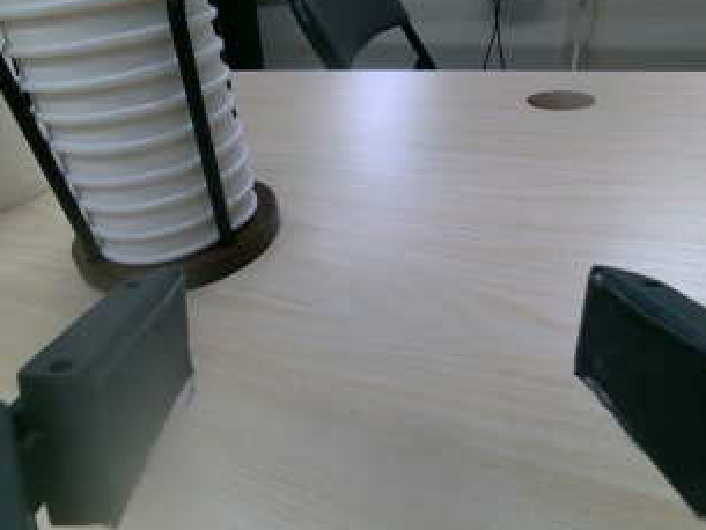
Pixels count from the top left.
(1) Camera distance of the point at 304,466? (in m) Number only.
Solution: 0.148
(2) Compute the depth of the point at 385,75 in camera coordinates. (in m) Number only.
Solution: 0.502
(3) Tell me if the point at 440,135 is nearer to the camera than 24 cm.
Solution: no
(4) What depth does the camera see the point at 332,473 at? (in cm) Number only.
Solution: 14.6
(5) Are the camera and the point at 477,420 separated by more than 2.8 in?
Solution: yes
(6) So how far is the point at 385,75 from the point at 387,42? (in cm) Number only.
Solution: 117.3
